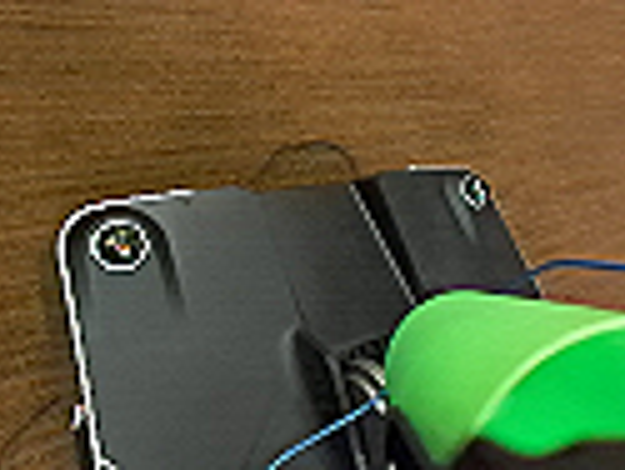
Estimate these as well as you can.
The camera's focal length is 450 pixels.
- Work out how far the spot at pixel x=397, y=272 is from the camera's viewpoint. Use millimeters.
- It's roughly 647 mm from the lens.
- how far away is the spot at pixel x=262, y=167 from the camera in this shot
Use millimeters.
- Roughly 765 mm from the viewpoint.
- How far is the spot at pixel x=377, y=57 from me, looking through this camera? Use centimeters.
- It's about 94.4 cm away.
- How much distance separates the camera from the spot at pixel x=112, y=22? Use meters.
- 0.881 m.
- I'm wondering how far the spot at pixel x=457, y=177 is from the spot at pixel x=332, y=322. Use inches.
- I'd say 14.0 in.
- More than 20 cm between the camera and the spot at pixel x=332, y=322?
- yes
